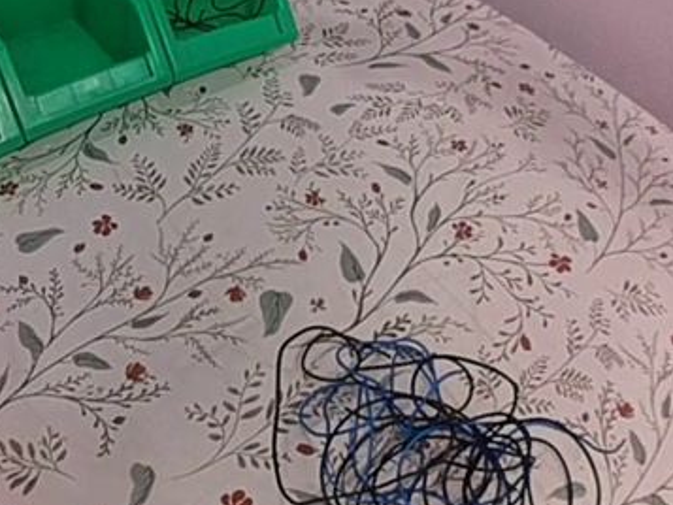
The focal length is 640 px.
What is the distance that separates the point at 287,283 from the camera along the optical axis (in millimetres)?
392

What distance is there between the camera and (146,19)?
0.436 meters

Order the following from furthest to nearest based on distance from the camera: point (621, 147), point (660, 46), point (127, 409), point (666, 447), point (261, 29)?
point (660, 46) > point (621, 147) > point (261, 29) > point (666, 447) > point (127, 409)

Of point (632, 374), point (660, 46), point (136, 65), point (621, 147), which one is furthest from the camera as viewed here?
point (660, 46)

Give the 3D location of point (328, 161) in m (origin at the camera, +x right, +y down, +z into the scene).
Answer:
(-0.005, -0.067, 0.468)

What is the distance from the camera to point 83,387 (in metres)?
0.326

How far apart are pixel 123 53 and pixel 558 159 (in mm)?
369

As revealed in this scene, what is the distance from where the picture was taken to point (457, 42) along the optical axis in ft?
1.984

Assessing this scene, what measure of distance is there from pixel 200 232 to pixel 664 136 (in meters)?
0.457

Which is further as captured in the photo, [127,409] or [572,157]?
[572,157]

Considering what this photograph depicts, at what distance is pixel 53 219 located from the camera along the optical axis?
0.393m

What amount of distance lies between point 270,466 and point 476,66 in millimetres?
423

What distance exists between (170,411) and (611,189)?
1.281 ft

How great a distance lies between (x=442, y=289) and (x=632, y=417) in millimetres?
150

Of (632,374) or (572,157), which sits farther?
(572,157)

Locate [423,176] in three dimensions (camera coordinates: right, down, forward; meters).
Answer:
(0.065, -0.056, 0.473)

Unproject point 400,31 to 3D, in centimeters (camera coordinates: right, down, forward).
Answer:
(6.6, -21.5, 60.2)

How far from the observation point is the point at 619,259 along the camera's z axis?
17.95 inches

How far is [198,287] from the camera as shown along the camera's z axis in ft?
1.247

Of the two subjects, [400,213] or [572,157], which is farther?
[572,157]

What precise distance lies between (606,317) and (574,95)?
260mm

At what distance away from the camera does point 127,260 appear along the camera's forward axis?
1.258 feet

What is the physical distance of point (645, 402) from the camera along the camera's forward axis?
38.1 centimetres
